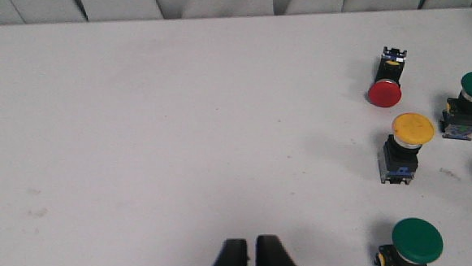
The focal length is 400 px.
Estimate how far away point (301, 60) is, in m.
0.539
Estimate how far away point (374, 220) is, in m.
0.401
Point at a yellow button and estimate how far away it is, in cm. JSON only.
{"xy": [412, 128], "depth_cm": 37.4}
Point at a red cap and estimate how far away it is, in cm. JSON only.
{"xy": [385, 91], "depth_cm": 47.3}
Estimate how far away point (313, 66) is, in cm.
53.2
